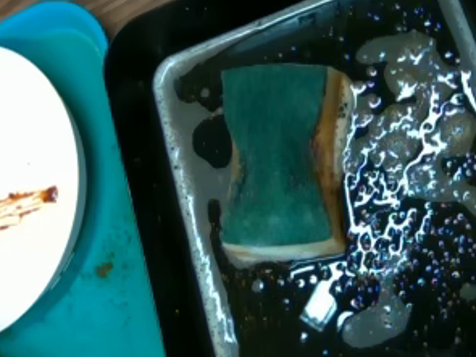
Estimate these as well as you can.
Question: Could a parallel gripper set to 7 cm close around the sponge?
Answer: Yes.

Question: which is nearer, the black tray or the sponge
Answer: It looks like the sponge is nearer.

Question: What's the real length of the sponge, longest dimension? (in centimetres)
Answer: around 9.3 cm

